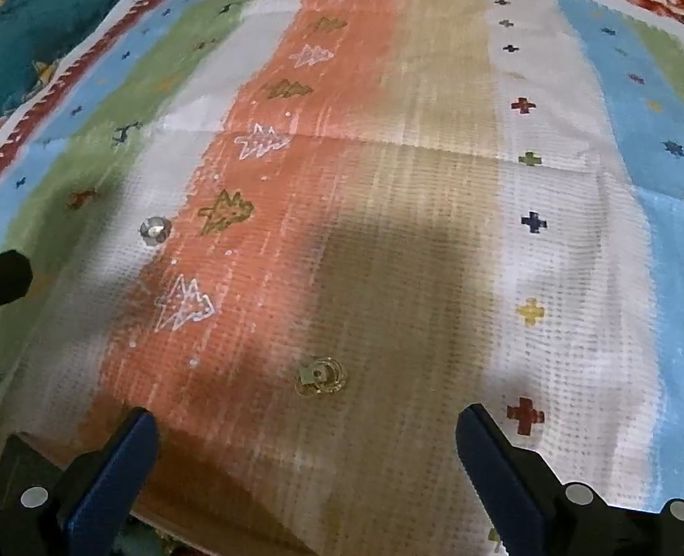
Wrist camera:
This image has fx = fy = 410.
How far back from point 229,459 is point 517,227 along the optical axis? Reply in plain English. 2.0 inches farther.
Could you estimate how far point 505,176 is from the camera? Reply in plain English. Around 9.7 inches.
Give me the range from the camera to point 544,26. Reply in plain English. Somewhere near 14.0 inches.
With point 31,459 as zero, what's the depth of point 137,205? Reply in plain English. Looks like 6.0 inches.
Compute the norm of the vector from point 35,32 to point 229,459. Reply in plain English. About 28.0 inches, straight-line.
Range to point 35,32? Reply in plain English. 16.8 inches, roughly.
